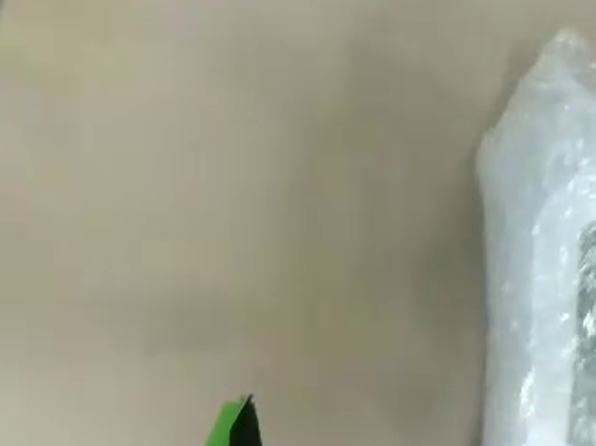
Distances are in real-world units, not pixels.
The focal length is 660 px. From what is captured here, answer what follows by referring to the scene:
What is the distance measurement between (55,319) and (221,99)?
109mm

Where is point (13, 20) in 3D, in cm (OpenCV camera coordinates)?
(-10.4, -7.1, 21.6)

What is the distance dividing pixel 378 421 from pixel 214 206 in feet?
0.33

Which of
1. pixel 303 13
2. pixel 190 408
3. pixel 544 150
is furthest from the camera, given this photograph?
pixel 190 408

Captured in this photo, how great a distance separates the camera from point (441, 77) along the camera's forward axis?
0.663 ft

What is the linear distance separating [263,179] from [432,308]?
0.240 ft

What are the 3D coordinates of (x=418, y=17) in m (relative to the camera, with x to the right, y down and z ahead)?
(0.036, -0.065, 0.198)

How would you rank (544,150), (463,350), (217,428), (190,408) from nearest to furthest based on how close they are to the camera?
(217,428)
(544,150)
(463,350)
(190,408)

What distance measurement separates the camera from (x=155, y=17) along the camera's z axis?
20.9 cm

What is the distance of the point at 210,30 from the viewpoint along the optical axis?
0.682 ft

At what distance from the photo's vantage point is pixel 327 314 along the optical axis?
0.23 metres

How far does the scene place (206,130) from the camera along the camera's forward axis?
21.7 cm

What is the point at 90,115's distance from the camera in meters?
0.22

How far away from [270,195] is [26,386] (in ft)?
0.45

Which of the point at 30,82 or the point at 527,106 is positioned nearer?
the point at 527,106

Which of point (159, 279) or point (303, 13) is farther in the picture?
point (159, 279)

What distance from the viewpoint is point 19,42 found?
21.8 cm

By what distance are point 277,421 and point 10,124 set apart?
0.489ft

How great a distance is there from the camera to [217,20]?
0.679ft

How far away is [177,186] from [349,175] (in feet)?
0.19

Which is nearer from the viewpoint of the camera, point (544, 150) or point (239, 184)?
point (544, 150)

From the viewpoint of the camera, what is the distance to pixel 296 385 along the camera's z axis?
0.784 ft

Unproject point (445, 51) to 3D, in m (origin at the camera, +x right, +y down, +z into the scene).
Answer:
(0.046, -0.054, 0.200)
